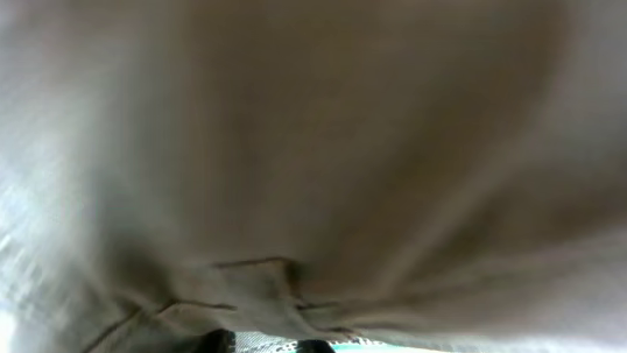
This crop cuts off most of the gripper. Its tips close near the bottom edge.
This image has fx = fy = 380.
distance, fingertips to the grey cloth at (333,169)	50 millimetres
